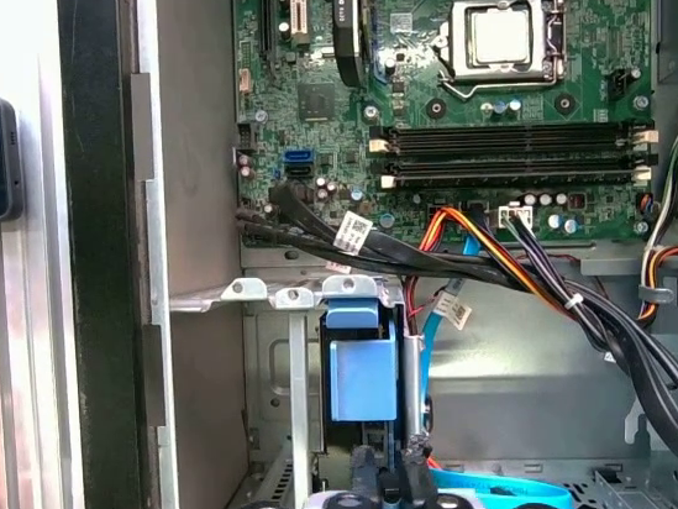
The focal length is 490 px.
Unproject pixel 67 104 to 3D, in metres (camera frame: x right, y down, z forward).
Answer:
(-0.079, -0.044, 0.146)

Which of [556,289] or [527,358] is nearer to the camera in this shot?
[556,289]

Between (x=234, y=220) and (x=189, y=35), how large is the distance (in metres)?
0.100

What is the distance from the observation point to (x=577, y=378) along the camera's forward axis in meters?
0.299

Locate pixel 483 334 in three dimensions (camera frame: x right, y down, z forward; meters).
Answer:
(0.092, 0.051, 0.305)

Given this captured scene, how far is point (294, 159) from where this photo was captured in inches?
11.54

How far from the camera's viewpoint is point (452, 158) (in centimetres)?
28.4

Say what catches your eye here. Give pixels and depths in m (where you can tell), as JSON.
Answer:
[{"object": "blue latch", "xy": [362, 370], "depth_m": 0.155}, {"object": "blue flat cable", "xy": [497, 487]}, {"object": "disk", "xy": [392, 508], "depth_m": 0.129}]

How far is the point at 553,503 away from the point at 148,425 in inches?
5.52

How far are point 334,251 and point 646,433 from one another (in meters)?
0.186

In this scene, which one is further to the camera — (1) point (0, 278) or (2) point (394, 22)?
(1) point (0, 278)

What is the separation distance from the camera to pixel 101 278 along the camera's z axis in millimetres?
146

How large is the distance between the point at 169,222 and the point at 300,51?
0.150 m

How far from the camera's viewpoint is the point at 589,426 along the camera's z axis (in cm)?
29.9

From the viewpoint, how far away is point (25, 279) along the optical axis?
0.335 meters

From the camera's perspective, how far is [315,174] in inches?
11.65

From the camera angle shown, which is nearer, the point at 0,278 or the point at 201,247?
the point at 201,247

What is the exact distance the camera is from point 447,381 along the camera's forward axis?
1.007 feet
